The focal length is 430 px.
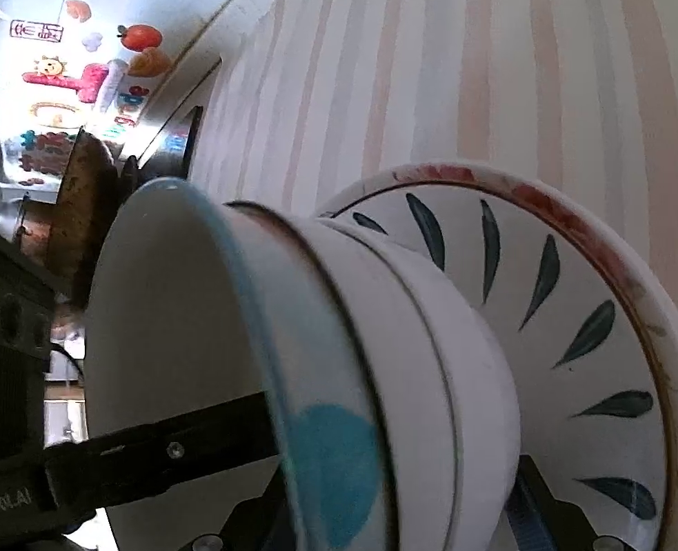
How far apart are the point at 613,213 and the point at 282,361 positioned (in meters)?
0.12

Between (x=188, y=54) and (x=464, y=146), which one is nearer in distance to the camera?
(x=464, y=146)

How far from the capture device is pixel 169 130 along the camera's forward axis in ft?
2.00

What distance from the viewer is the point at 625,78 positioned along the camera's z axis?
4.78 inches

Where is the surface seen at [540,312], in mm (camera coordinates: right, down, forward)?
(53, 8, 103)

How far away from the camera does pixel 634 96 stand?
11.8 centimetres

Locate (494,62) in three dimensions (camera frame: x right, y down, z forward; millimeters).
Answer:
(65, -101, 169)

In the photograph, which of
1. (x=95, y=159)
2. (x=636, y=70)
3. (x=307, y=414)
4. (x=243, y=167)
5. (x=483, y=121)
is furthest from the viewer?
(x=95, y=159)

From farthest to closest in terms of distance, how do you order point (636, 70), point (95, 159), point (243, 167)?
point (95, 159)
point (243, 167)
point (636, 70)

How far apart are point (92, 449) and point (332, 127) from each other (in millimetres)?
220

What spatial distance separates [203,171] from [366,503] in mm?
430

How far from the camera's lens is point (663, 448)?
0.223 feet

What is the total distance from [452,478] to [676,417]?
0.171ft

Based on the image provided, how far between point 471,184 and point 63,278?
1.510ft

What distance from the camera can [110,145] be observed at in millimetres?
777

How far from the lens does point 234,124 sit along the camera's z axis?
39.0cm

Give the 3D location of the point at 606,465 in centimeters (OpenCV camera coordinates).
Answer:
(6.5, 4.5, 8.1)

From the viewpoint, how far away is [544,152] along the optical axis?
5.73 inches

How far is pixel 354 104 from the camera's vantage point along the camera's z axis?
0.24 meters

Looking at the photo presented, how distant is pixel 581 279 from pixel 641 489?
54 mm

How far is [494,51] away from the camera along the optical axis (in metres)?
0.17

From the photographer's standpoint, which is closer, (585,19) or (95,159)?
(585,19)
